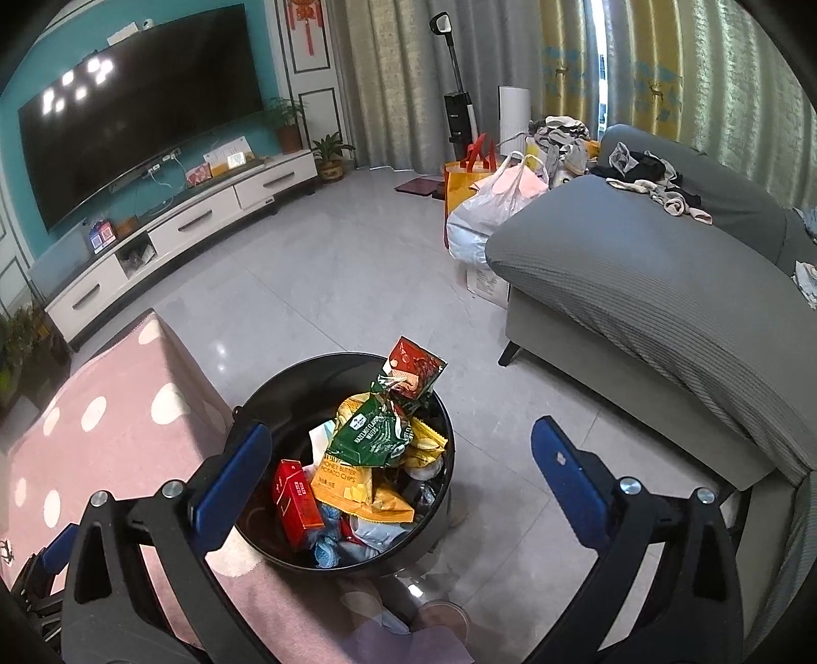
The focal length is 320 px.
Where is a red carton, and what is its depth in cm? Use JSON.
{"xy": [296, 503], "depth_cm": 26.1}
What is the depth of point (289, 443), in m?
0.336
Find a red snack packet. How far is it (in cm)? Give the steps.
Location: (412, 369)
Edges: (396, 393), (423, 349)
Apparent span = √((423 − 396)² + (393 − 349)²) = 52 px
Physical span ≈ 4.4 cm
Depth = focal length × physical span / apparent span = 320 × 4.4 / 52 = 27.1 cm
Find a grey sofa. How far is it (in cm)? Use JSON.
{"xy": [664, 286], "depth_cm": 38.1}
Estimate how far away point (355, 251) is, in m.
1.349
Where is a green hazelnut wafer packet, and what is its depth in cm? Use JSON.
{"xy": [370, 434], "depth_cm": 24.2}
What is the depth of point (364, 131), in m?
2.173
